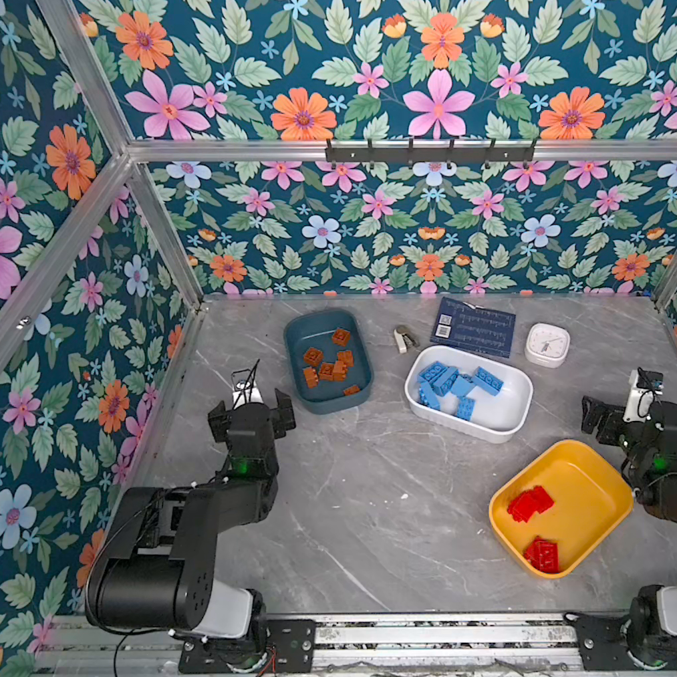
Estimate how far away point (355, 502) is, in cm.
90.0
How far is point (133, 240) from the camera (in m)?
1.019
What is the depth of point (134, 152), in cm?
94.0
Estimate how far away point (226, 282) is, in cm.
122.8
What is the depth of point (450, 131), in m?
0.934
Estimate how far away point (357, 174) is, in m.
1.003
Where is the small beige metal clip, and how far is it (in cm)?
(402, 334), 112.2 cm
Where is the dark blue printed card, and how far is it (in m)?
(462, 324), 1.151 m
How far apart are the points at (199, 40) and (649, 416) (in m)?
0.932
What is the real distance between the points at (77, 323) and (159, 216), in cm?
31.1
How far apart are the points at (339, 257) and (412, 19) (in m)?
0.526
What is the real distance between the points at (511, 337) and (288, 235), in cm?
56.4
